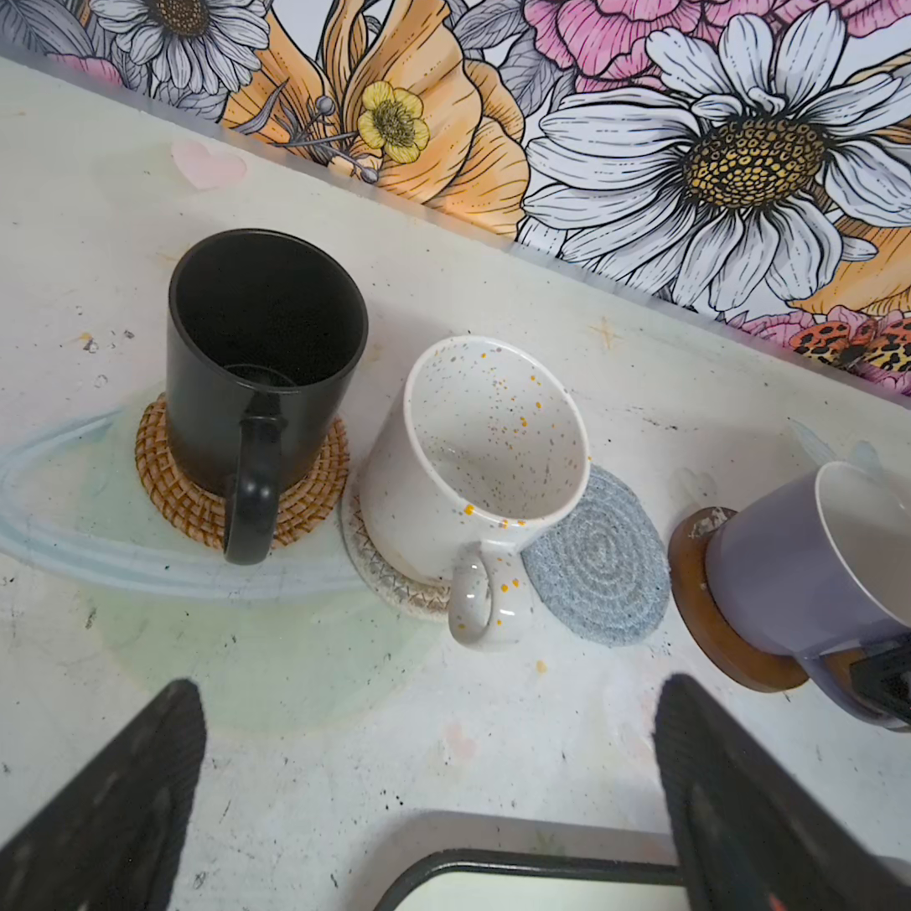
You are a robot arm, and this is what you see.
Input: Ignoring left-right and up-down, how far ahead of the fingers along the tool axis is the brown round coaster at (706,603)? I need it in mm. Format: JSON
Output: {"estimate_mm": 194}
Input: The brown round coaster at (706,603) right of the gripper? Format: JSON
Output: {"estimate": true}
